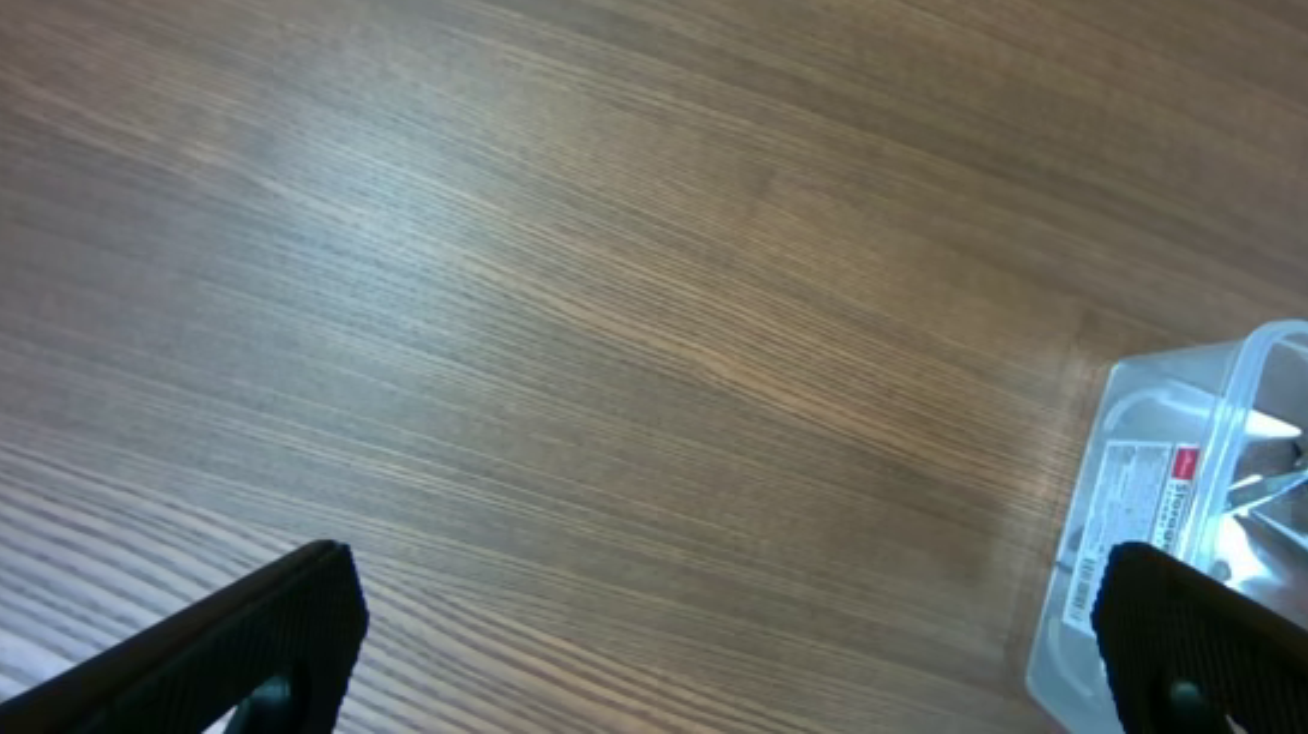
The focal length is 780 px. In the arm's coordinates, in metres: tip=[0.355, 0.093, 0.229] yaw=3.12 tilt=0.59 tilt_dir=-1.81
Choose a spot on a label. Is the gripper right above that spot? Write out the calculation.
Label: at (1148, 471)
Going straight down, the gripper lands at: (653, 448)
Gap right in the image ≈ 0.193 m
Gap up in the image ≈ -0.006 m
Image right, in the arm's axes = (cos(yaw), sin(yaw)) = (cos(3.12), sin(3.12)) = (-1.000, 0.022)
Image up, in the arm's axes = (-sin(yaw), cos(yaw)) = (-0.022, -1.000)
Move = gap right × image right + gap up × image up = 0.193 × (-1.000, 0.022) + (-0.006) × (-0.022, -1.000) = (-0.193, 0.010) m
Goal = tip + move = (0.355, 0.093) + (-0.193, 0.010) = (0.162, 0.103) m
Length of the move = √((-0.193)² + 0.010²) = 0.193 m
Lined up (within 0.02 m)? 0.193 ≥ 0.02, so no
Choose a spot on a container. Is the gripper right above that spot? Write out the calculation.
Container: at (1206, 408)
Going straight down, the gripper lands at: (653, 448)
Gap right in the image ≈ 0.199 m
Gap up in the image ≈ 0.019 m
Image right, in the arm's axes = (cos(yaw), sin(yaw)) = (cos(3.12), sin(3.12)) = (-1.000, 0.022)
Image up, in the arm's axes = (-sin(yaw), cos(yaw)) = (-0.022, -1.000)
Move = gap right × image right + gap up × image up = 0.199 × (-1.000, 0.022) + 0.019 × (-0.022, -1.000) = (-0.199, -0.015) m
Goal = tip + move = (0.355, 0.093) + (-0.199, -0.015) = (0.156, 0.078) m
Length of the move = √((-0.199)² + (-0.015)²) = 0.200 m
Lined up (within 0.02 m)? 0.200 ≥ 0.02, so no
